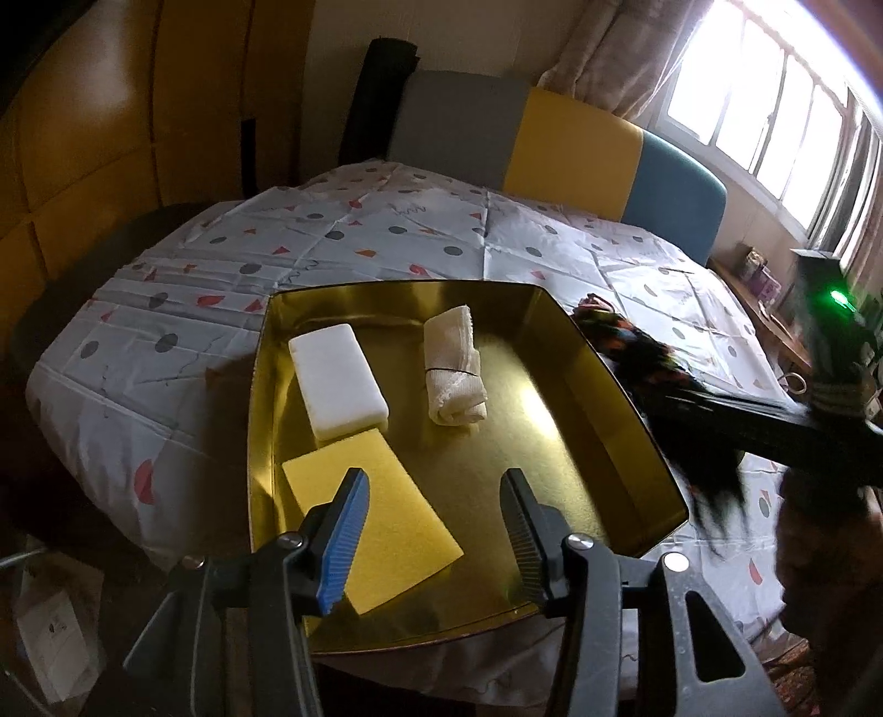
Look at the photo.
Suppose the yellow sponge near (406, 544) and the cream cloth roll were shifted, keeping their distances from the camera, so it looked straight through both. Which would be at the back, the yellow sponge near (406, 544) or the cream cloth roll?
the cream cloth roll
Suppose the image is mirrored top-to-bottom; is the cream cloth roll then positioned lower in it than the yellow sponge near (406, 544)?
yes
